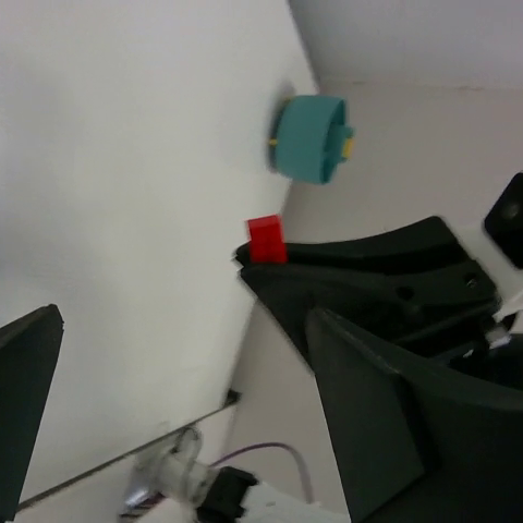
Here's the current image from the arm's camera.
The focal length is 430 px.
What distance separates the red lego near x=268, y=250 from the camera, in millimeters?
~201 mm

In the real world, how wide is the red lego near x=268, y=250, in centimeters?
~1.6 cm

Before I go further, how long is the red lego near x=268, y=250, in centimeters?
~2.2 cm

